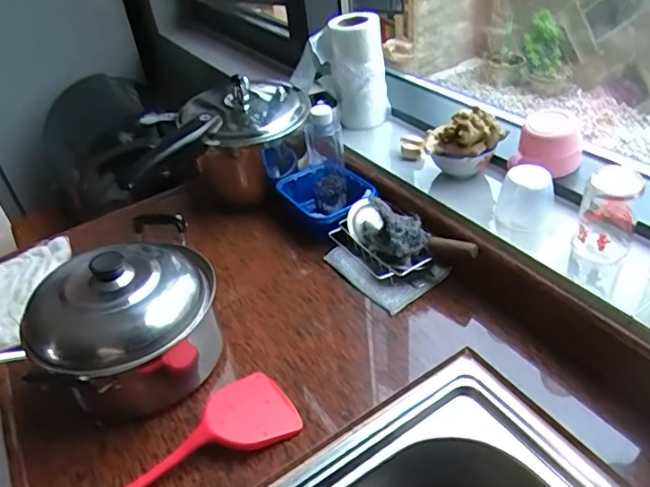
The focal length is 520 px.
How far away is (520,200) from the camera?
2.152ft

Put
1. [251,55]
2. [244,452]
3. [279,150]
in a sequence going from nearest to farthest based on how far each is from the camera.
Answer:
[244,452] < [279,150] < [251,55]

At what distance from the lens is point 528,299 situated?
24.70 inches

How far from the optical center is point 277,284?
76.6 centimetres

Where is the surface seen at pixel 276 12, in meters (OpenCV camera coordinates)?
(-0.141, -0.667, 1.501)

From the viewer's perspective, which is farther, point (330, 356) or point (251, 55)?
point (251, 55)

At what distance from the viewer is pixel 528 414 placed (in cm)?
57.8

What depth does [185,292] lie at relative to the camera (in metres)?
0.614

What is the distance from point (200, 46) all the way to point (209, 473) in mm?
1271

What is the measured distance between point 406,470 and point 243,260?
38.4 cm

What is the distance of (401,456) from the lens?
57.3 cm

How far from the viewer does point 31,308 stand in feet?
1.988

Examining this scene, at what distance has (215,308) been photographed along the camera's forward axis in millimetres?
711

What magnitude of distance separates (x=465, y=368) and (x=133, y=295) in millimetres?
387

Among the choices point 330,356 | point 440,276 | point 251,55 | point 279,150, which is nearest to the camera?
point 330,356

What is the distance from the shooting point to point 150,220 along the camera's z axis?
698 millimetres

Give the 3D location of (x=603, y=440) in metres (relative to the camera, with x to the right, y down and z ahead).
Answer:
(0.393, 0.277, 0.734)

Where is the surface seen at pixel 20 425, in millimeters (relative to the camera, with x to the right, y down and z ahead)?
(-350, 209, 597)

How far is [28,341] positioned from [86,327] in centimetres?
8.3

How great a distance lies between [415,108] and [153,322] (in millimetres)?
712

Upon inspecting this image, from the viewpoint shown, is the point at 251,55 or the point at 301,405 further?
the point at 251,55

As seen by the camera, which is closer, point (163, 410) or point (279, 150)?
point (163, 410)

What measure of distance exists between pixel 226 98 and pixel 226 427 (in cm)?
52.1
